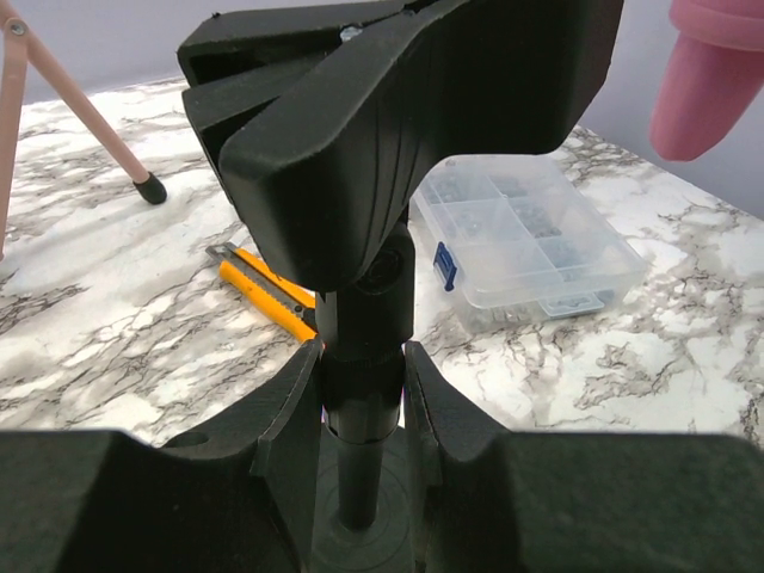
Query: What's the camera depth reading for the pink microphone?
Result: Approx. 115mm
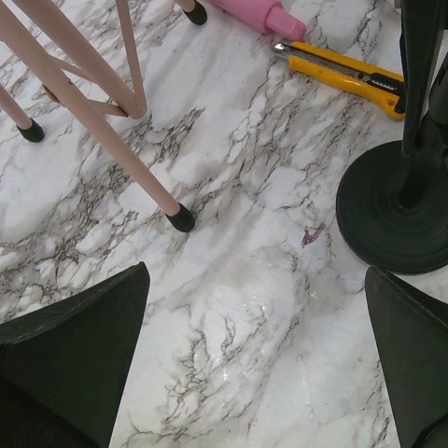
Query: What's the camera depth reading for the pink microphone?
Result: Approx. 351mm
